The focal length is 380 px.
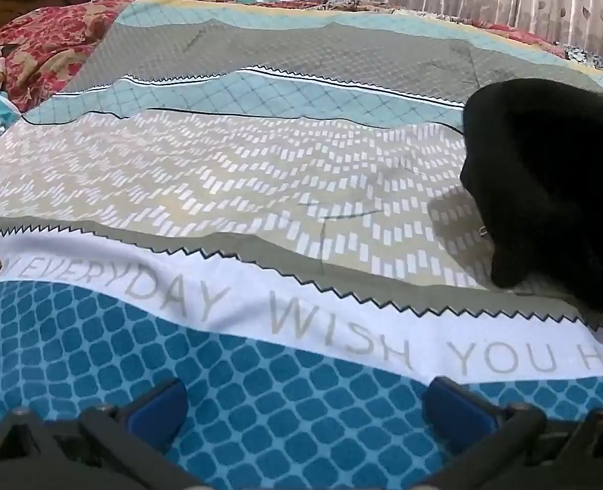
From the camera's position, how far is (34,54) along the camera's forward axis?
1.792 ft

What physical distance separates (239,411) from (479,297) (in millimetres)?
124

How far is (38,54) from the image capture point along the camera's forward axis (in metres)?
0.548

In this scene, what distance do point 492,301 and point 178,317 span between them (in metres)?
0.145

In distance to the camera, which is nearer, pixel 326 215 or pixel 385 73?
pixel 326 215

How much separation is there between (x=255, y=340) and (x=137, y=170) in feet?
0.684

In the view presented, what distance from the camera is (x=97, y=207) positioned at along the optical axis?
0.233m

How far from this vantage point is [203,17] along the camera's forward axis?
636 millimetres

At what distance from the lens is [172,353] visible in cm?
13.8

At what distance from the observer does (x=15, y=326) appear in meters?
0.141

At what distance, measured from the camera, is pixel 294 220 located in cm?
22.0

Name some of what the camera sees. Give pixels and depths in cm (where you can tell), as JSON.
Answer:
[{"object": "red quilt", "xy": [55, 39], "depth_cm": 57.8}, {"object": "patterned bed sheet", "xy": [250, 187], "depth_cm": 25.7}, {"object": "black pants", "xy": [600, 207]}]

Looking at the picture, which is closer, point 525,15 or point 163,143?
point 163,143

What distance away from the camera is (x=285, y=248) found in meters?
0.195

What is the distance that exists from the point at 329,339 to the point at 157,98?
442mm

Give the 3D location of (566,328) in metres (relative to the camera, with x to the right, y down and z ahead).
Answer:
(0.128, 0.036, 0.148)

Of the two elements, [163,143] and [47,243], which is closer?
[47,243]

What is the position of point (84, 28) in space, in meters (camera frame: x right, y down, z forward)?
(-0.447, -0.467, 0.606)
